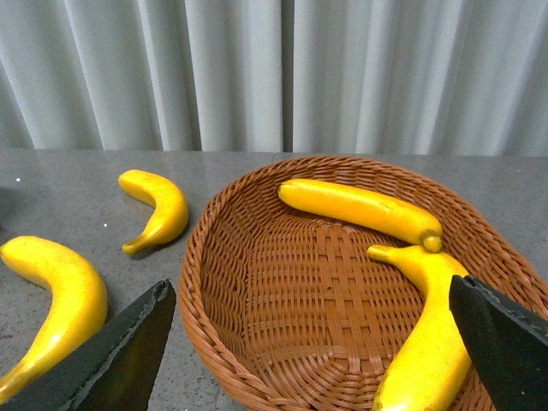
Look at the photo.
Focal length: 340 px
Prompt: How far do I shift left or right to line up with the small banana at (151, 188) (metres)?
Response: Left by 0.166 metres

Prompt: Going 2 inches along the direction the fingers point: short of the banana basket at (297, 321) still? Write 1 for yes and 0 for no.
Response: 1

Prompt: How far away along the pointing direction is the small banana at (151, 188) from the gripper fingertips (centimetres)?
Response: About 31.1 centimetres

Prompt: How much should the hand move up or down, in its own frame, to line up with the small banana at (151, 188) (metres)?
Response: Down by 0.124 metres

